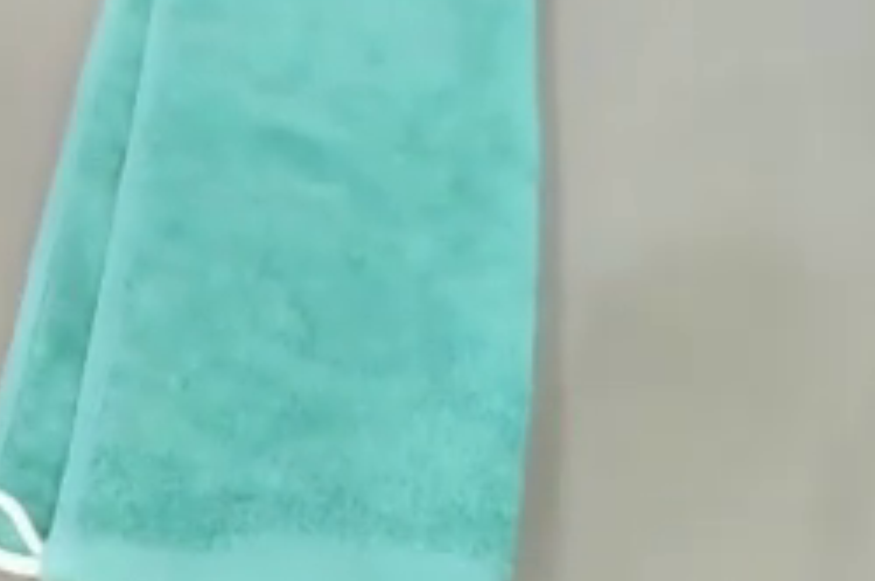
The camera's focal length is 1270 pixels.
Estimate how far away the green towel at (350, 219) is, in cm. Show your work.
Real span ≈ 17.8 cm
Edge pixels: (55, 181), (538, 244)
Apparent span = √((538 − 55)² + (244 − 181)²) = 487 px
Distance = focal length × real span / apparent span = 1270 × 17.8 / 487 = 46.4 cm
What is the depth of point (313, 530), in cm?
38.7
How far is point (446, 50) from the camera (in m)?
0.504
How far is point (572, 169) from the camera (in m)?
0.489
